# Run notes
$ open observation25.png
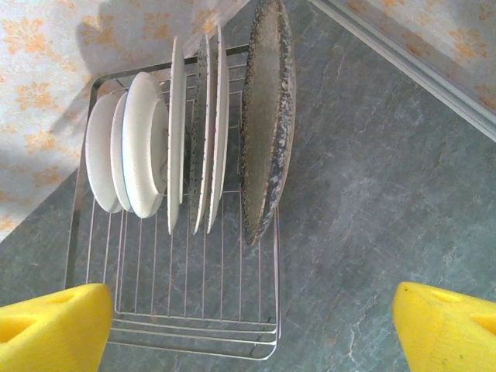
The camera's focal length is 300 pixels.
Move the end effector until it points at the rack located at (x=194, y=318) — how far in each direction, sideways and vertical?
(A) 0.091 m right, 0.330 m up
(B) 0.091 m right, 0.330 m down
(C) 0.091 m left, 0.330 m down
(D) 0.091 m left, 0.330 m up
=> (C)
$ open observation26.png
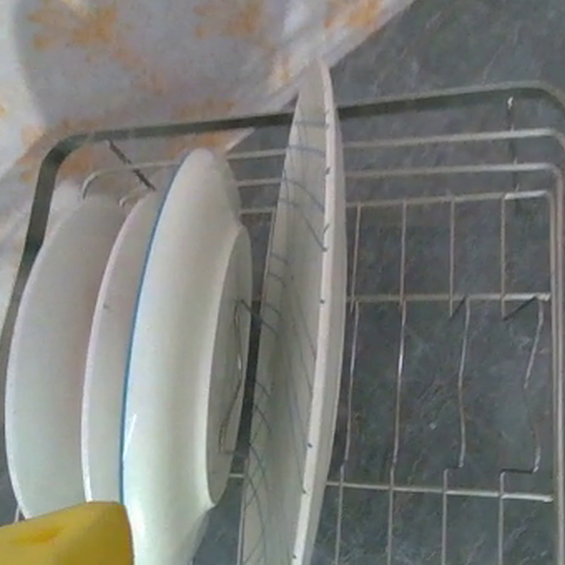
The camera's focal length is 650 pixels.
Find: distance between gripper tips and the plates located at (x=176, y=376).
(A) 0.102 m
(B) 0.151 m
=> (B)
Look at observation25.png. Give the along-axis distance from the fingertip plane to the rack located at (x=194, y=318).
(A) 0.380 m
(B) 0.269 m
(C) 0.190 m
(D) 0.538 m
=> (B)
